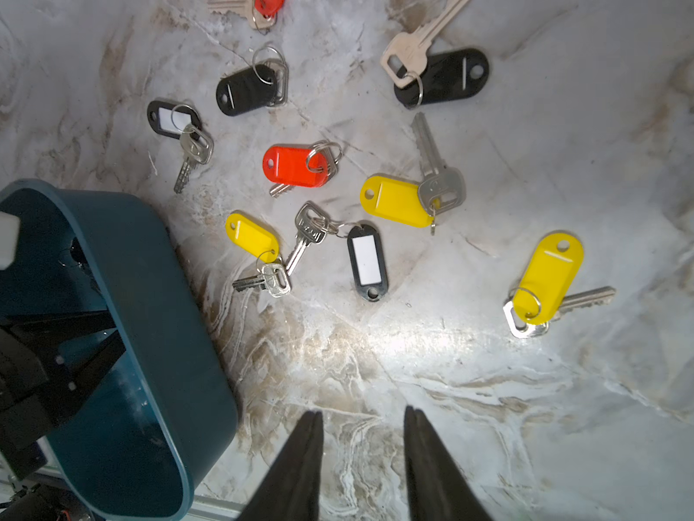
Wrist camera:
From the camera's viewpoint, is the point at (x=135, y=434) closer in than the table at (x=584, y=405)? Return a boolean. false
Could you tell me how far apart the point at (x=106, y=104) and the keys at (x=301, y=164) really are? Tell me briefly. About 18.4 cm, straight-line.
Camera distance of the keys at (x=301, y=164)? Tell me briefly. 19.0 cm.
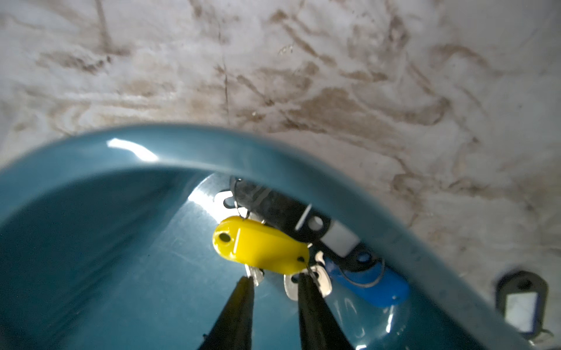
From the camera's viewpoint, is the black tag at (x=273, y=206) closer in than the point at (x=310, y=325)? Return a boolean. false
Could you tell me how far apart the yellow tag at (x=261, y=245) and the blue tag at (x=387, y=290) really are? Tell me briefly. About 6.8 cm, straight-line.
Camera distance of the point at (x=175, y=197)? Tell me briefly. 9.6 cm.
